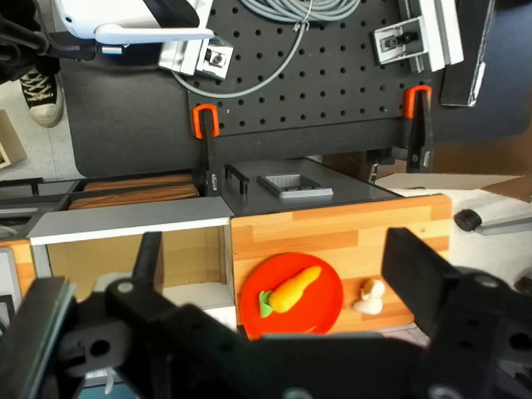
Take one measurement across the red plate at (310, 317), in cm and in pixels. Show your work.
Real size: about 18.9 cm
Opposite edges: (240, 298), (342, 290)
Apparent size = sqrt((342 - 240)^2 + (298 - 290)^2) = 102 px
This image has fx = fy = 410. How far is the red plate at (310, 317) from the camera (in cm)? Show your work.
Depth = focal length * real size / apparent size = 410 * 18.9 / 102 = 76.0 cm
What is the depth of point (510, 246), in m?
1.458
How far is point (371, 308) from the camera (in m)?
0.756
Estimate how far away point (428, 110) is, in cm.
59.6
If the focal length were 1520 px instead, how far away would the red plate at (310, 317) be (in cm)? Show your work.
Depth = focal length * real size / apparent size = 1520 * 18.9 / 102 = 281.6 cm
